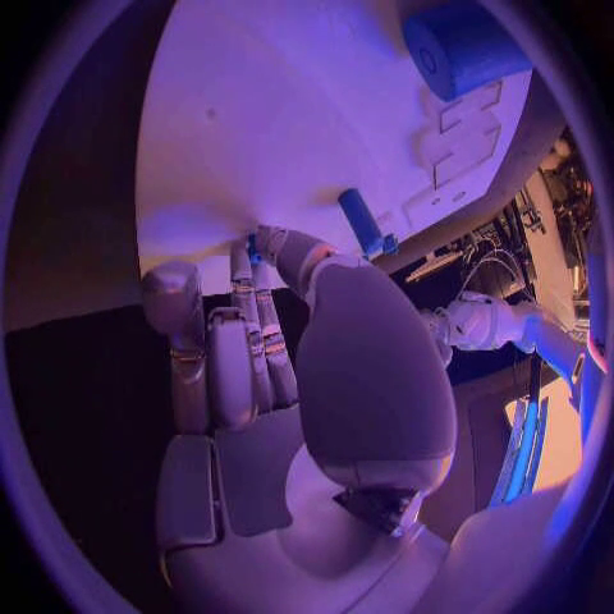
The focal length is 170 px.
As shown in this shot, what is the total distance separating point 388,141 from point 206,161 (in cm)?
11.1

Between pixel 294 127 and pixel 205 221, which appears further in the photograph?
pixel 205 221

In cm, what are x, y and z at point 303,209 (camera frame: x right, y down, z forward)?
(0.0, -6.2, 13.2)

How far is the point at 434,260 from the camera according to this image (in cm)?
126.0

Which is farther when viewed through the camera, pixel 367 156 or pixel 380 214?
pixel 380 214

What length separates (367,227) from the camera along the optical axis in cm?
10.5

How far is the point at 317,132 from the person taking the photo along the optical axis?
0.075 m

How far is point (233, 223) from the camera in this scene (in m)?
0.114

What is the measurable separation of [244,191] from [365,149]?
8.1cm

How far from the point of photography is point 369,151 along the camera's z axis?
9.4 cm

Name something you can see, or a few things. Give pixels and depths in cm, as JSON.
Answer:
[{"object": "task board", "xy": [294, 117], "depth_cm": 6.4}, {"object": "small blue peg", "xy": [362, 221], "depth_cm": 10.7}]

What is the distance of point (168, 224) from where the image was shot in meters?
0.083

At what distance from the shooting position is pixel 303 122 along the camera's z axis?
67 mm

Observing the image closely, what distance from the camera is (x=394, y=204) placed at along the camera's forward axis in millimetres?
163

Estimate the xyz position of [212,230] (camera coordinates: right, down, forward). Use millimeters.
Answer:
(-65, -43, 111)

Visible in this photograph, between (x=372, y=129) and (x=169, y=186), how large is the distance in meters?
0.117

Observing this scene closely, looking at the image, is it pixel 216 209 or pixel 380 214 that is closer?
pixel 216 209
